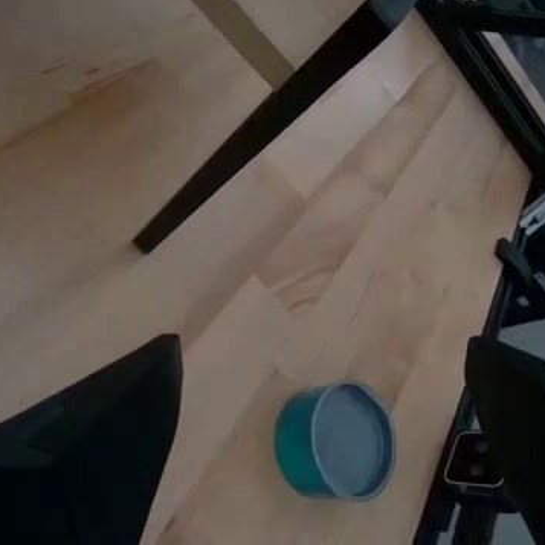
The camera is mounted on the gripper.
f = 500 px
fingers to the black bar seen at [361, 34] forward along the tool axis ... 5.1 cm
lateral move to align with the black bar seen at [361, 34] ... right by 1.0 cm
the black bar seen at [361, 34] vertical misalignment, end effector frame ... up by 7.1 cm
